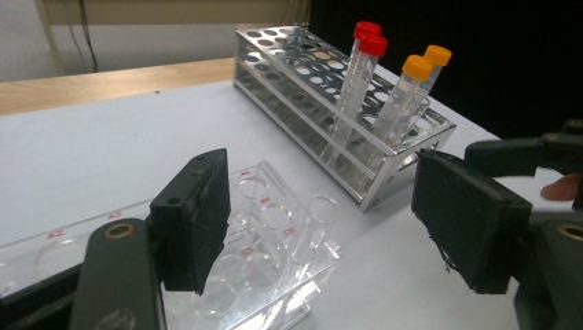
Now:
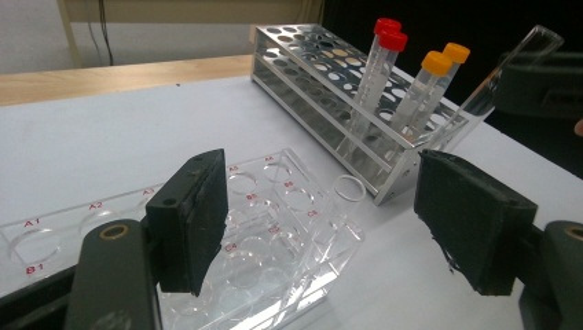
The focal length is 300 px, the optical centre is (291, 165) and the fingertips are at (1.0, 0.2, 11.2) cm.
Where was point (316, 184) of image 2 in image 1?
[294, 200]
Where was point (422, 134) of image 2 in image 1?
[405, 139]
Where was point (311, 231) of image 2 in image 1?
[288, 250]
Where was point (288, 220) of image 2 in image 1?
[264, 239]
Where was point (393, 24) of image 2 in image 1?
[373, 27]
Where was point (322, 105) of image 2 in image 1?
[304, 110]
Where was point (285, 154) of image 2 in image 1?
[262, 168]
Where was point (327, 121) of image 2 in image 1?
[310, 127]
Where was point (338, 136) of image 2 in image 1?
[322, 142]
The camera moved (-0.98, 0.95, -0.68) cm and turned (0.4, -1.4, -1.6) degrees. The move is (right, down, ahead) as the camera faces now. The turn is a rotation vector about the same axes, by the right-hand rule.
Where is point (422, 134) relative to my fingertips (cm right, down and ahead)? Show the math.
In image 1: (405, 139)
Lens distortion: small, but the point shifts too little to triangulate reliably
Depth ≈ 25.0 cm
Right of the camera = (x − centre x) × depth ÷ focal length = (422 − 291) × 25.0 ÷ 300 = 10.9 cm
Down from the camera = (y − centre y) × depth ÷ focal length = (134 − 165) × 25.0 ÷ 300 = -2.6 cm
Offset = (right, down, depth) − fingertips = (10.9, -2.6, 25.0) − (1.0, 0.2, 11.2) = (9.9, -2.8, 13.8) cm
Between the fingers? no
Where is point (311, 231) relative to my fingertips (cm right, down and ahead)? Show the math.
In image 1: (288, 250)
Lens distortion: small
With the camera's turn undone = (288, 250) rotated by (-0.4, 1.4, 1.6) degrees = (293, 252)
Parallax in y = 252 − 231 = 21 px
Pixels from centre = 252 − 165 = 87 px
Depth = (focal length × move down − pixels from centre × move ahead) ÷ parallax = (300 × 0.95 − 87 × (-0.68)) ÷ 21 = (285 − (-59.16)) ÷ 21 = 344.16 ÷ 21 = 16.4 cm
Right of the camera = (x − centre x) × depth ÷ focal length = (311 − 291) × 16.4 ÷ 300 = 1.1 cm
Down from the camera = (y − centre y) × depth ÷ focal length = (231 − 165) × 16.4 ÷ 300 = 3.6 cm
Offset = (right, down, depth) − fingertips = (1.1, 3.6, 16.4) − (1.0, 0.2, 11.2) = (0.1, 3.4, 5.2) cm
Between the fingers? no
